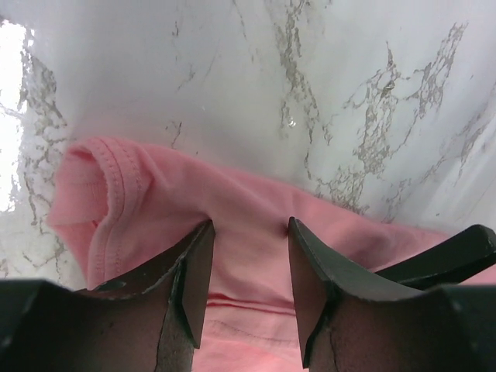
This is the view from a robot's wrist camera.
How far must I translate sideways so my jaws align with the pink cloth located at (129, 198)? left 0.043 m
